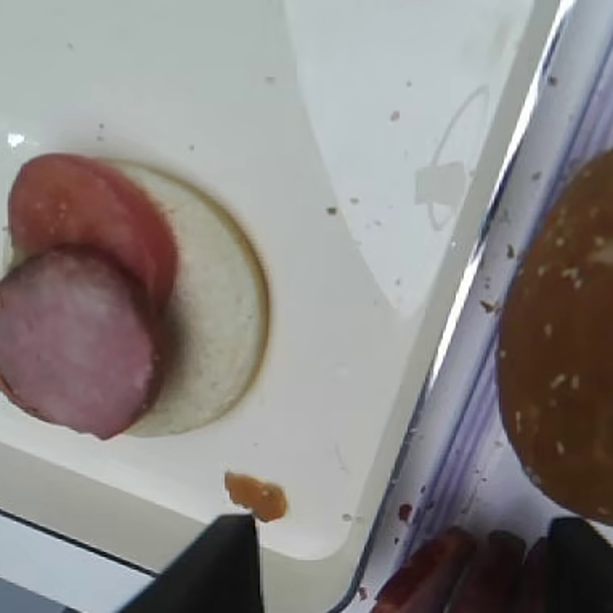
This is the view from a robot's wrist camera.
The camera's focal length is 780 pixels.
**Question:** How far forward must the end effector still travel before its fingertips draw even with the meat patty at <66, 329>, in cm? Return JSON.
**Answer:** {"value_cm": 12.4}

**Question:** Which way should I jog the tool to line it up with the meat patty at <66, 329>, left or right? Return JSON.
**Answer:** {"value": "left"}

